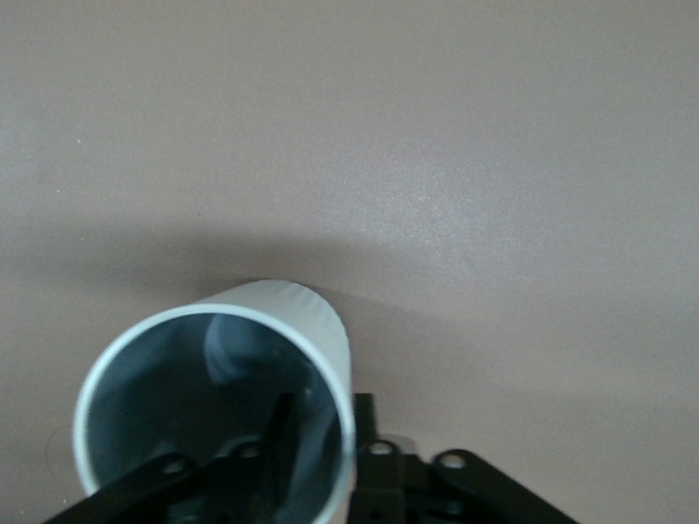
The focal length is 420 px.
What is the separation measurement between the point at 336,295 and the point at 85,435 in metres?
0.117

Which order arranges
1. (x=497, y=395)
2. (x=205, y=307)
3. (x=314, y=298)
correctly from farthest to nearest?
(x=497, y=395) → (x=314, y=298) → (x=205, y=307)

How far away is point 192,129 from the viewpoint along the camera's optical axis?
0.662ft

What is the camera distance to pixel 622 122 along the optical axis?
0.674 feet

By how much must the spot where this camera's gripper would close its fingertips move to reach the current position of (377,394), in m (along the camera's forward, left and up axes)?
(0.051, -0.024, -0.007)

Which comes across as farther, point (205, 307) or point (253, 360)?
point (253, 360)

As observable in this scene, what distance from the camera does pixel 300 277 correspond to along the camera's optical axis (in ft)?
0.686

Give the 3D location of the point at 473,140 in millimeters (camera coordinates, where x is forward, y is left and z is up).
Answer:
(205, -59, 60)

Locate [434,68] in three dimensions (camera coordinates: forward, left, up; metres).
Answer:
(0.201, -0.039, 0.094)

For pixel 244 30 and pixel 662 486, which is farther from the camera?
pixel 662 486

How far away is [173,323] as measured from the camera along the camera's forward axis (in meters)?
0.167

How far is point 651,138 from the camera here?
0.206 m

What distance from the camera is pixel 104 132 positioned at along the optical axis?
0.660ft

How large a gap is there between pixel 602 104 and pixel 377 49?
0.370 ft

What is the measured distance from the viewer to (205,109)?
201mm

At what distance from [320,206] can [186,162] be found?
6.8 cm

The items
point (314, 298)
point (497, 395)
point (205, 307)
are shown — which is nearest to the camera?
point (205, 307)

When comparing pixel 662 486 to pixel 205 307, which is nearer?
pixel 205 307

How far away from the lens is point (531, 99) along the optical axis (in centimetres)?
20.4

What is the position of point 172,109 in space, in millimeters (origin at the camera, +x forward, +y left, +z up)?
(201, 86, 74)

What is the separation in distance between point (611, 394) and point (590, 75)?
6.34 inches

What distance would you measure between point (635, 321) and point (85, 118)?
0.290 m

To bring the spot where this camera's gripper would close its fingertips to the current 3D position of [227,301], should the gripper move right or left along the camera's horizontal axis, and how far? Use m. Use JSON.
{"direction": "left", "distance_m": 0.030}

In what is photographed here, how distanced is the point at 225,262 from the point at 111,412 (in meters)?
0.090

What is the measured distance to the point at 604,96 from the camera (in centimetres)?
20.4

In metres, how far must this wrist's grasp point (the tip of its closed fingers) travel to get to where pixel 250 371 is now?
0.057

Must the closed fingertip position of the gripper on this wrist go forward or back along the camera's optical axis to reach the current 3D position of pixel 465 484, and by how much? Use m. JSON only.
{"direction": "back", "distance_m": 0.064}
